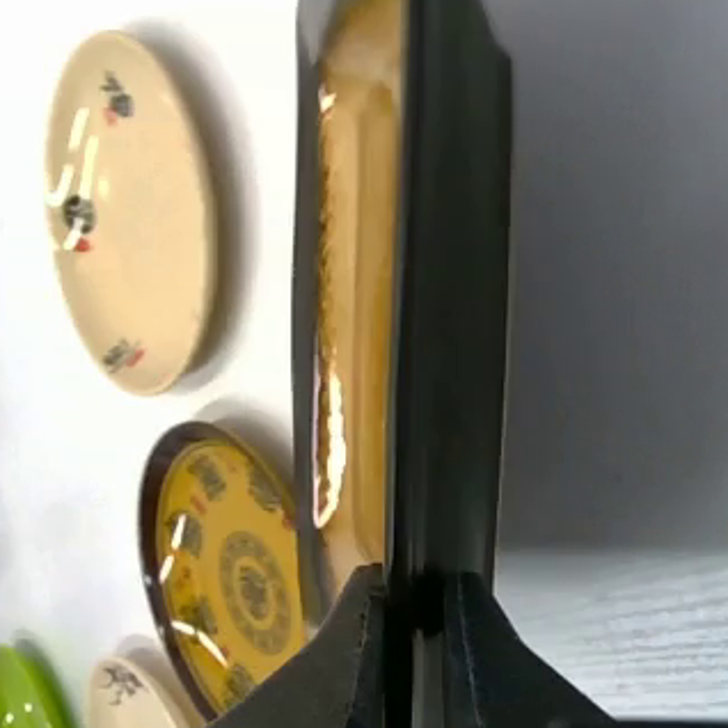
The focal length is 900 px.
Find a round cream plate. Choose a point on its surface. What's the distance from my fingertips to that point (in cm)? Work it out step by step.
Where the fingertips would meet: pixel (408, 594), depth ≈ 14.9 cm
Round cream plate: pixel (131, 216), depth ≈ 41.0 cm
Forward = object depth − fingertip depth = 41.0 − 14.9 = 26.1 cm
Right of the fingertips ≈ -13.0 cm
Down from the fingertips ≈ -13.1 cm
Total distance = √(forward² + right² + down²) = √(26.1² + (-13.0)² + (-13.1)²) = 32.0 cm
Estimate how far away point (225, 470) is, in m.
0.385
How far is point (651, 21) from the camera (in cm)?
20.8
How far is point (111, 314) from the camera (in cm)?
43.1
